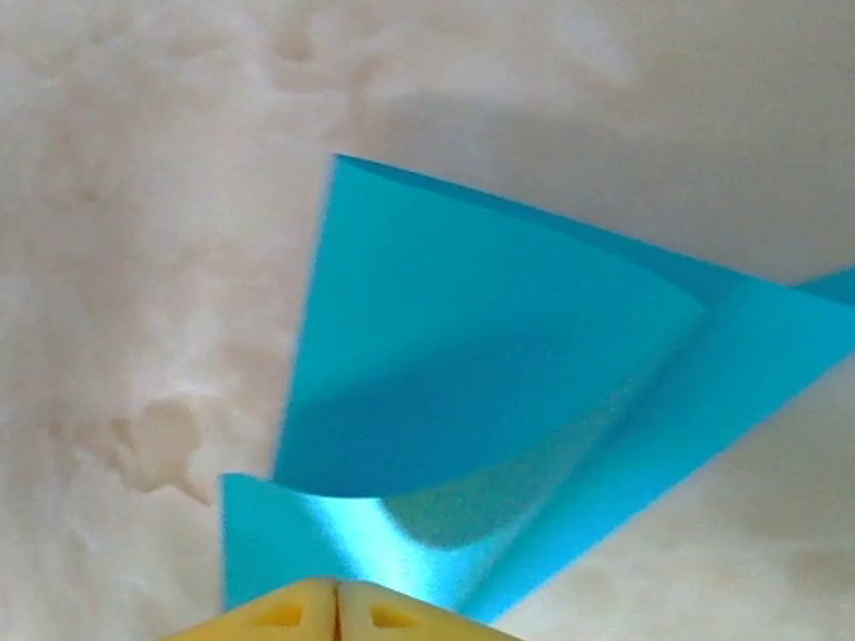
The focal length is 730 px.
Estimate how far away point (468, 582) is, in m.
0.134
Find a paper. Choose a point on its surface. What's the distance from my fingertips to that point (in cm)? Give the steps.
Where the fingertips would meet: at (341, 616), depth ≈ 9.3 cm
Paper: at (517, 372), depth ≈ 12.3 cm
Forward = object depth − fingertip depth = 12.3 − 9.3 = 3.0 cm
Right of the fingertips ≈ 3.0 cm
Down from the fingertips ≈ -3.0 cm
Distance = √(forward² + right² + down²) = √(3.0² + 3.0² + (-3.0)²) = 5.2 cm
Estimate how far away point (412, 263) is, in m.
0.135
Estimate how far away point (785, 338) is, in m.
0.101
